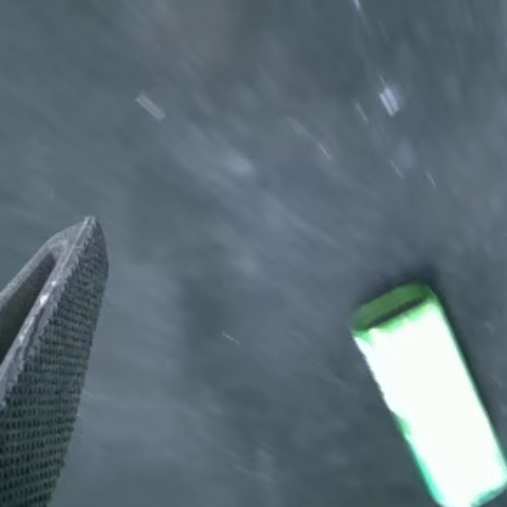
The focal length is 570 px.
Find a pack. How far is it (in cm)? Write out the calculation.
Pixel: (429, 394)
Edge pixels: (394, 418), (472, 379)
Span in the image = √((472 − 394)² + (418 − 379)²) = 87 px
Real span ≈ 3.1 cm
Distance = focal length × real span ÷ span in the image = 570 × 3.1 ÷ 87 = 20.3 cm
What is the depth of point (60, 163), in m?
0.173
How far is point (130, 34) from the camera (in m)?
0.169
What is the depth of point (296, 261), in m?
0.193
